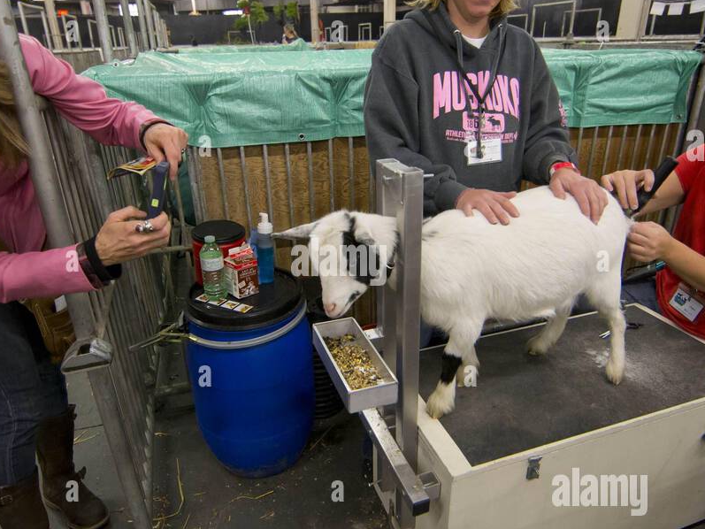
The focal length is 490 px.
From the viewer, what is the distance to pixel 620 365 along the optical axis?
5.96 ft

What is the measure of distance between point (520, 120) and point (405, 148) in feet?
1.66

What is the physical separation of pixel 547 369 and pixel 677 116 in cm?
253

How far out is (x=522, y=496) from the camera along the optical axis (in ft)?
4.98

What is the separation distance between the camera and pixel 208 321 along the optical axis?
6.65ft

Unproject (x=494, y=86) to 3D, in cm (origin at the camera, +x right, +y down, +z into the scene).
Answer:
(52, -64, 187)

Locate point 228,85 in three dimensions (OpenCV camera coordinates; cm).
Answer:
(-63, -89, 254)

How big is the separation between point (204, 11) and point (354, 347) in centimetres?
2808

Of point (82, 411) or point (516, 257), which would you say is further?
point (82, 411)

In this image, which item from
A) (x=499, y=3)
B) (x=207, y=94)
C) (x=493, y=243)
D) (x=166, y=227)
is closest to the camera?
(x=166, y=227)

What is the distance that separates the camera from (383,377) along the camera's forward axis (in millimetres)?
1324

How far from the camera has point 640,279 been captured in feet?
8.82

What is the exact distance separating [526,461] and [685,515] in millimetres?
1021

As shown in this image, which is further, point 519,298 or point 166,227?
point 519,298

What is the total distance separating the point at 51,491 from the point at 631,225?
2.55 m

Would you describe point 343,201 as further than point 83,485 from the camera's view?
Yes

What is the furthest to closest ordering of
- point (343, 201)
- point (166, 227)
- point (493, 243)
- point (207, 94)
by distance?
point (343, 201) → point (207, 94) → point (493, 243) → point (166, 227)

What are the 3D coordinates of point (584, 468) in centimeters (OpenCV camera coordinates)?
(76, 67, 158)

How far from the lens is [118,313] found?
2131mm

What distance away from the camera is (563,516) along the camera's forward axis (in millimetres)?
1654

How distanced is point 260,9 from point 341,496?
433 inches

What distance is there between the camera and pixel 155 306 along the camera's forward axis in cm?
296

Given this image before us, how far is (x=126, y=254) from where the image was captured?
4.06 ft
